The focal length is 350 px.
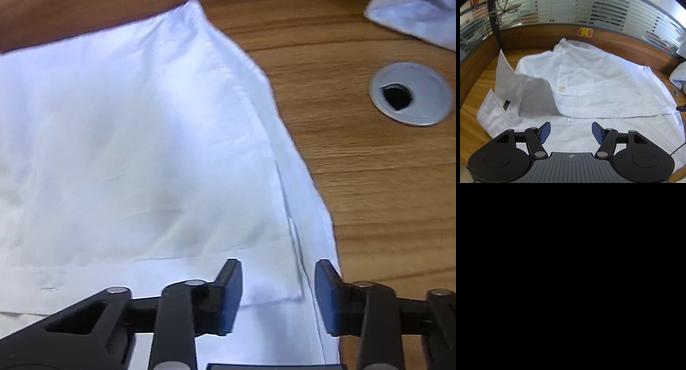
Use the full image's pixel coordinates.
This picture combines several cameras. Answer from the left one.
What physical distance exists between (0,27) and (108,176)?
30.9cm

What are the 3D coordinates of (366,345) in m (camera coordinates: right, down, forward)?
(0.027, 0.032, 0.063)

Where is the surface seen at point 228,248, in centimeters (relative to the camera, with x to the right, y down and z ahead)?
(0.0, 3.4, 18.9)

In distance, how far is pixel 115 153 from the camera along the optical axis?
0.24 m

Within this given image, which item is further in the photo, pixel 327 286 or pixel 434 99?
pixel 434 99

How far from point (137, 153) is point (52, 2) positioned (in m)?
0.24

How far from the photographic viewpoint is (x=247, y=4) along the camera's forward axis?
0.985ft

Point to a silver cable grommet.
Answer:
(410,94)

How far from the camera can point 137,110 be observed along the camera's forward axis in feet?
0.83

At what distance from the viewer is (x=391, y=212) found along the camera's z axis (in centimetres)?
18.1

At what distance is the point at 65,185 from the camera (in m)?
0.23

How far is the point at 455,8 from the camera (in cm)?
21.3

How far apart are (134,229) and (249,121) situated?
0.320 ft

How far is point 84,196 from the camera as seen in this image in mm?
224

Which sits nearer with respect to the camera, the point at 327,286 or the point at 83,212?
the point at 327,286

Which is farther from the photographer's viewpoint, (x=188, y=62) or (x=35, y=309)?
(x=188, y=62)

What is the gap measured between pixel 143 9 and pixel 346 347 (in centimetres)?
34.2

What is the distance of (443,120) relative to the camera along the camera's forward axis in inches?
7.75
